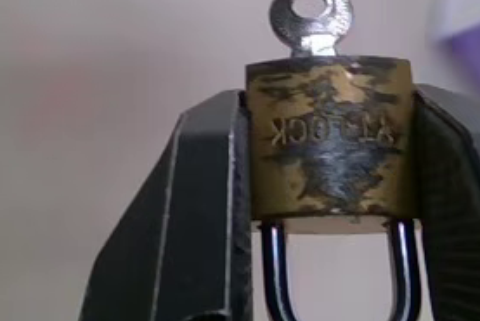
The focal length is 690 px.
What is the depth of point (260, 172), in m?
0.09
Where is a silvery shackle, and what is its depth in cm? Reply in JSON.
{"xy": [276, 280], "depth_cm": 8.6}
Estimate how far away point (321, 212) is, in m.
0.09
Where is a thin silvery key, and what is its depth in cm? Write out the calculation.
Position in the image: (312, 16)
Edge pixels: (269, 19), (352, 19)
Size in pixels = 352 - 269 = 83 px
Physical size ~ 1.2 cm
Depth = focal length * physical size / size in pixels = 690 * 1.2 / 83 = 10.0 cm
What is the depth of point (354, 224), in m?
0.09
